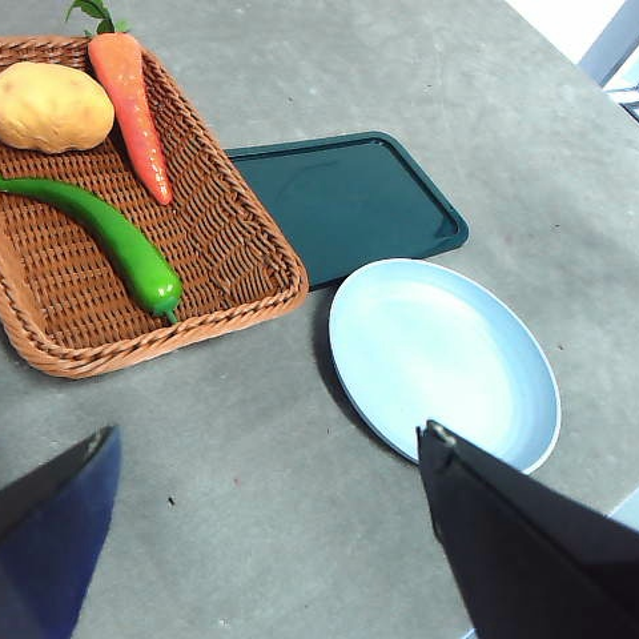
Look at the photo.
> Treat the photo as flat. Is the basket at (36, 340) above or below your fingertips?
Above.
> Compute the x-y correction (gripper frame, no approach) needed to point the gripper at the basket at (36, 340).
Left 0.124 meters; down 0.049 meters.
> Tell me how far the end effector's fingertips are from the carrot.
0.398 meters.
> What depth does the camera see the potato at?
0.425 meters.
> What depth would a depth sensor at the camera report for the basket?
0.318 meters.
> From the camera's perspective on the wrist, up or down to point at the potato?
Up.
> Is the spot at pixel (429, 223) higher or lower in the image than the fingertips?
Higher.
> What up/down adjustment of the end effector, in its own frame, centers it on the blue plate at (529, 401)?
Down 0.156 meters.
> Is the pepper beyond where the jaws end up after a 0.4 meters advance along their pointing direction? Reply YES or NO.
NO.
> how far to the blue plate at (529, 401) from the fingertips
0.404 meters.
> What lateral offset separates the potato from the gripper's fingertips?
Left 0.157 meters.
